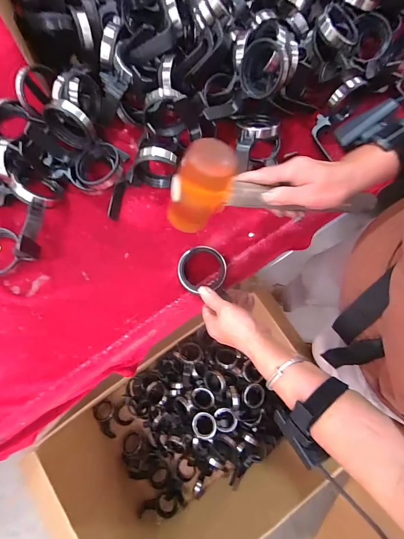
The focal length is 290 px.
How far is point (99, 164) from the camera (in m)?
0.43
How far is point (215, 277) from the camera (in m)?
0.42
